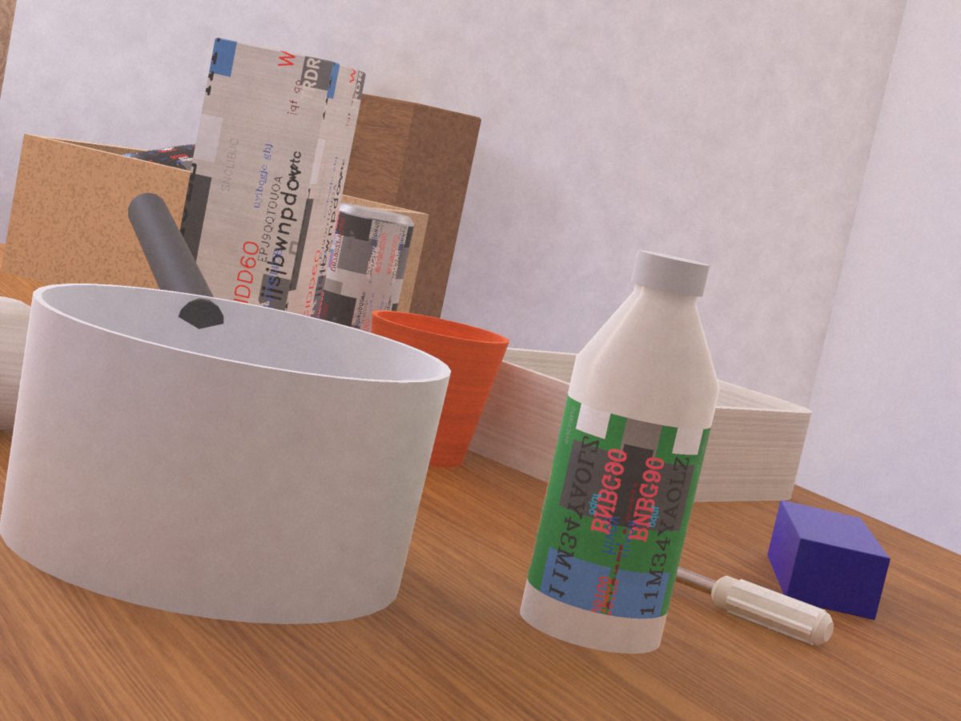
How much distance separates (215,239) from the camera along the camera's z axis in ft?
2.844

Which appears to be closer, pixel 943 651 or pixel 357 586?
pixel 357 586

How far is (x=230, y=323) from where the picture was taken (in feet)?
2.324

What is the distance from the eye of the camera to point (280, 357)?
71.2 cm

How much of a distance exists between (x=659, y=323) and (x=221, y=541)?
19.3 centimetres

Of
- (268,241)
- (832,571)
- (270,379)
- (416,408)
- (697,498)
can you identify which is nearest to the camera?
(270,379)

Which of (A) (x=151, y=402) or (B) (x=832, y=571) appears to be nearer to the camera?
(A) (x=151, y=402)

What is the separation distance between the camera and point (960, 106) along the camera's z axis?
3856mm

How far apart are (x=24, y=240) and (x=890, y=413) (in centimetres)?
300.0

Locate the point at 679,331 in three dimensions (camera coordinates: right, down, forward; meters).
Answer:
(0.080, -0.012, 0.617)

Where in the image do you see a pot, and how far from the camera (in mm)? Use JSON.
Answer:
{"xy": [215, 447], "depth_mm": 550}

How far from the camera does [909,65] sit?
403.2cm

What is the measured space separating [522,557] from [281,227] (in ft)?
0.801

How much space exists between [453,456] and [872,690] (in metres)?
0.331

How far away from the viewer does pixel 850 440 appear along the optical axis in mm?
4055

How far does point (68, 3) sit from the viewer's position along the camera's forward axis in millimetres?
3101

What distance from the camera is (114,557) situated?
0.560 m

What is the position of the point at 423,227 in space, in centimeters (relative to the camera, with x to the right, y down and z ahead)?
(-5.2, -12.2, 140.6)

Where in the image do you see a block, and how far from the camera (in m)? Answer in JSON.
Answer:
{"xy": [827, 560], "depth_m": 0.764}
